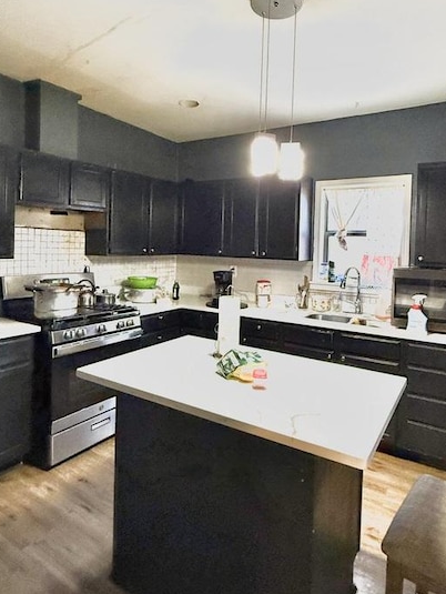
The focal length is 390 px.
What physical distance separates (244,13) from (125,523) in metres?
2.47

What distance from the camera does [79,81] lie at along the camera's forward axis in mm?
2874

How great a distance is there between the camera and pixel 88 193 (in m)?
3.29

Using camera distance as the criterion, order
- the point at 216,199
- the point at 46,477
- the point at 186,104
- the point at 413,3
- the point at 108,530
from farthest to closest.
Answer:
the point at 216,199 > the point at 186,104 > the point at 46,477 > the point at 108,530 > the point at 413,3

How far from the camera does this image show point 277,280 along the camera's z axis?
159 inches

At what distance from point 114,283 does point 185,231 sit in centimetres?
93

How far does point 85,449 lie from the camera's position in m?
3.04

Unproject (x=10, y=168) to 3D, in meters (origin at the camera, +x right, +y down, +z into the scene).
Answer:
(-1.49, -0.92, 2.75)

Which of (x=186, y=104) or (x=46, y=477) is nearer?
(x=46, y=477)

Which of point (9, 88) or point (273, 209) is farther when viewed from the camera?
point (273, 209)

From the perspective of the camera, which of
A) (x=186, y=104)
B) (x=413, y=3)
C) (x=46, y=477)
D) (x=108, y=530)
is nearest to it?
(x=413, y=3)

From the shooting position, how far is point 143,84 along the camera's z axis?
2.88 metres

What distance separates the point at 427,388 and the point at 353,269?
1220 mm

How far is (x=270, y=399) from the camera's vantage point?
1.49 metres

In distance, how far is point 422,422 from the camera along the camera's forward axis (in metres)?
2.84

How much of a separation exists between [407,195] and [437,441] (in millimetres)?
1935

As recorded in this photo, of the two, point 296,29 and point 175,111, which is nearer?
point 296,29

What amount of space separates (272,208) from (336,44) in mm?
1667

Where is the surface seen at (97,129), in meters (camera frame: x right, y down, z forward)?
(-1.19, -1.61, 3.63)

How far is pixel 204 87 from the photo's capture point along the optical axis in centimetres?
287

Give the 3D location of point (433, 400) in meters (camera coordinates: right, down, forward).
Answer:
(1.48, 0.70, 2.78)

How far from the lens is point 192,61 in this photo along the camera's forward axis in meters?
2.46

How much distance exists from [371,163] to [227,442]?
289 cm
